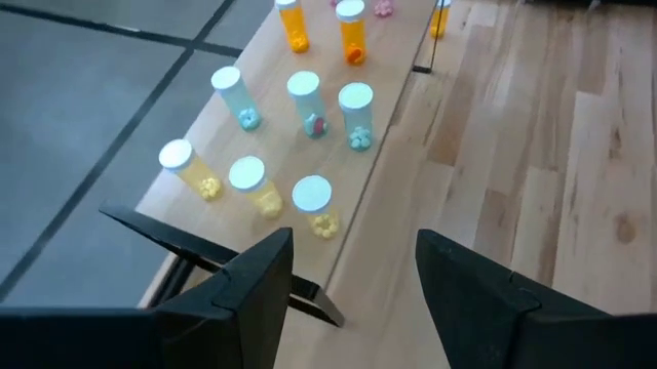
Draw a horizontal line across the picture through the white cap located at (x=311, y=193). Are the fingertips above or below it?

Below.

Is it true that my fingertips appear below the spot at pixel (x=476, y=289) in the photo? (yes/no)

No.

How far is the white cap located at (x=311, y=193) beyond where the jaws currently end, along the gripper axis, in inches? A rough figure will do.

Around 4 in.

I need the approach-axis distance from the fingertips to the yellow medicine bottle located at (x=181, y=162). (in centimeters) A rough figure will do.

Around 14 cm.

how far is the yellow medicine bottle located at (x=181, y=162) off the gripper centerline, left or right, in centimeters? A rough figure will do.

12 cm to the left.

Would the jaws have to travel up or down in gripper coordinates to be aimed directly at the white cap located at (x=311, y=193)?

Down.

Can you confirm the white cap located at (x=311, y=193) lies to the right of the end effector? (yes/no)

No.

